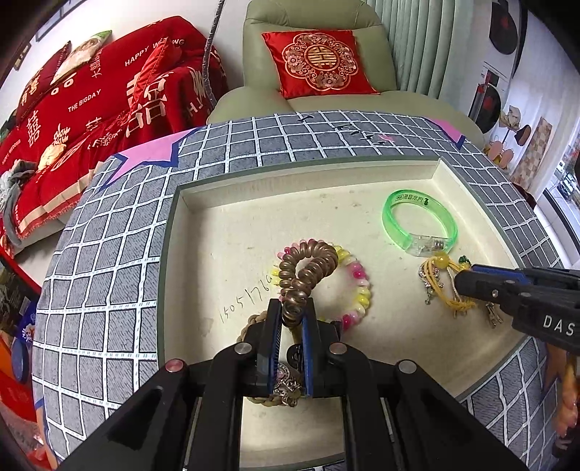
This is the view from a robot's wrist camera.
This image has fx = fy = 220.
<question>Is the grey grid-patterned cloth located at (108, 275) more distant from the camera than 7 centimetres? Reply YES or NO.</question>
<answer>YES</answer>
<question>Is the shallow cream tray located at (225, 217) more distant from the camera than 40 centimetres? Reply YES or NO.</question>
<answer>NO</answer>
<question>Is pixel (309, 73) more distant from the camera than 100 centimetres? Reply YES or NO.</question>
<answer>NO</answer>
<question>Is pixel (263, 303) more distant from the camera than 11 centimetres? Reply YES or NO.</question>
<answer>YES</answer>
<question>Is pixel (285, 346) more distant from the camera than 8 centimetres? Reply YES or NO.</question>
<answer>YES</answer>
<question>Is pixel (418, 82) more distant from the camera than 150 centimetres? Reply YES or NO.</question>
<answer>NO</answer>
<question>Roughly how far is the shallow cream tray located at (225, 217) from pixel (263, 303) in the actual scene? Reply in plain English.</question>
<answer>Estimated: 9 centimetres.</answer>
<question>How far into the scene is pixel (418, 337), counting from the camera? Reply in plain English.</question>
<answer>Close to 13 centimetres.</answer>
